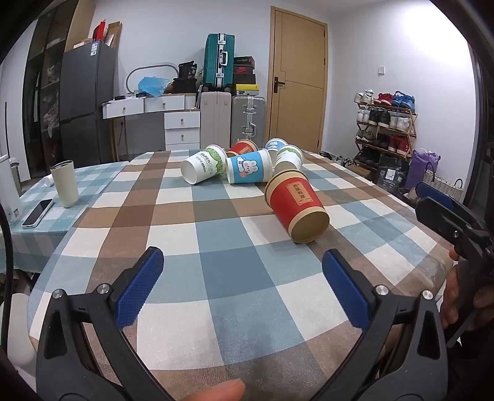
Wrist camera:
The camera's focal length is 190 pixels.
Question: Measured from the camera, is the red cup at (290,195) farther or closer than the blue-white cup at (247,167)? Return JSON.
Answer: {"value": "closer"}

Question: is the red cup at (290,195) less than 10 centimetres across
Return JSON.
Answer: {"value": true}

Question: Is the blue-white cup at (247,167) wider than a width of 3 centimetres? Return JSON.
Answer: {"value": true}

